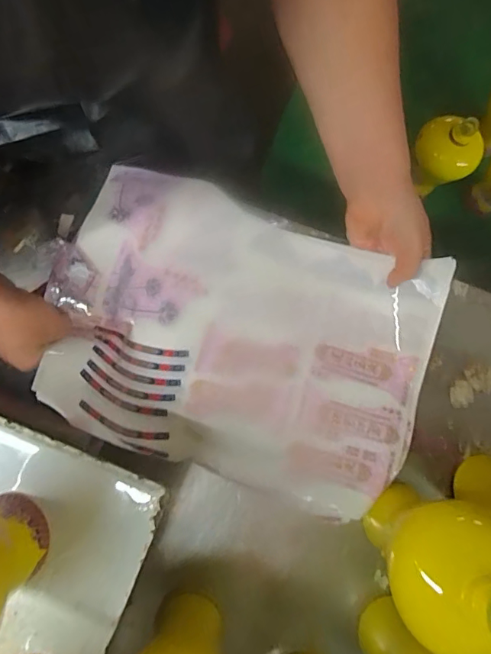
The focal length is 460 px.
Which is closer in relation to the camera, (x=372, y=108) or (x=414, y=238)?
(x=372, y=108)

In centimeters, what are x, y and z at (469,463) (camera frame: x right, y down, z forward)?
(24.5, 14.6, 52.7)

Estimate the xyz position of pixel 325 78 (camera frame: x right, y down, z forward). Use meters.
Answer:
(0.067, -0.209, 0.362)

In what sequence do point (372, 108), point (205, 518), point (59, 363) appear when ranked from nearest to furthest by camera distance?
point (372, 108)
point (59, 363)
point (205, 518)

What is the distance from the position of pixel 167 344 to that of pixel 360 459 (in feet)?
0.79

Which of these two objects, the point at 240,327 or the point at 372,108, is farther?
the point at 240,327

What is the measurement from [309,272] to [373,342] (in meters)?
0.11

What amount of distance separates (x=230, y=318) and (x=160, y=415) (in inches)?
5.18

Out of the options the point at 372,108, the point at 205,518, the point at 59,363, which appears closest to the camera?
the point at 372,108

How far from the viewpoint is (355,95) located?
365mm

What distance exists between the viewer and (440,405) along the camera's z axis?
53.7cm

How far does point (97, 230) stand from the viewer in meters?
0.49

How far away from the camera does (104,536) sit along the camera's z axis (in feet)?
1.25

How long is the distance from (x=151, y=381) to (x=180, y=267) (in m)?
0.13

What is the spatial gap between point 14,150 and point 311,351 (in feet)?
1.38

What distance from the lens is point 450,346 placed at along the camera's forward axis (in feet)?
1.78

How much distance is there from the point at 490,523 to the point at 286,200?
62.2cm

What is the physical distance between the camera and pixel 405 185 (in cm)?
42.8

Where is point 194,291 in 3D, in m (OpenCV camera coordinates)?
(-0.059, -0.042, 0.523)

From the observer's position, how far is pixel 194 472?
19.69 inches

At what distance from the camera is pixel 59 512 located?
0.38 m

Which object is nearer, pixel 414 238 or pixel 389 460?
pixel 414 238

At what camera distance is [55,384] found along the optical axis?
0.43 metres
